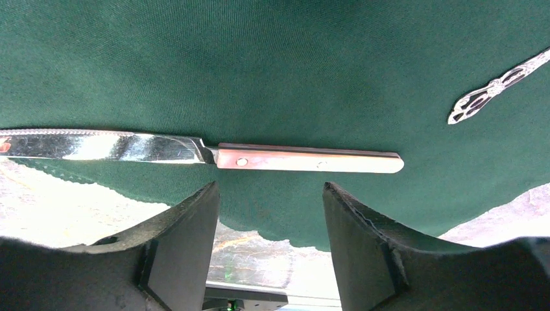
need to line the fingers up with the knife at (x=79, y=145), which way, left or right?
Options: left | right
left
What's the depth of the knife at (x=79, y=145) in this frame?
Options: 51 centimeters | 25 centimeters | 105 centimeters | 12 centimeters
12 centimeters
